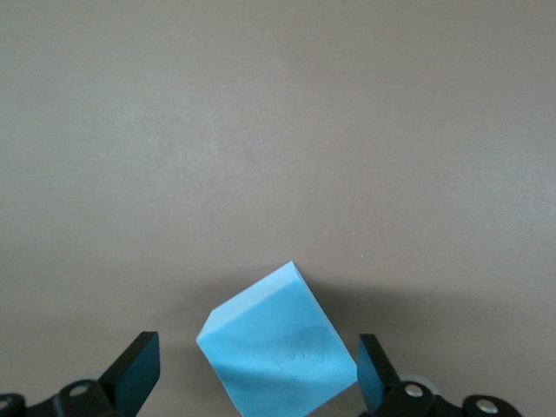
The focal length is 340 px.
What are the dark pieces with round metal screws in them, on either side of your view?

Your gripper's fingers

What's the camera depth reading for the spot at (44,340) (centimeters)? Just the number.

20.9

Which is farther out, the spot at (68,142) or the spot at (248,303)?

spot at (68,142)

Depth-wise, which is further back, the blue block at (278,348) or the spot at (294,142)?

spot at (294,142)

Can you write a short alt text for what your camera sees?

A light blue block sits between two black gripper fingers on a plain greyish surface.

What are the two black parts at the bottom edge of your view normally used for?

Gripping and holding objects

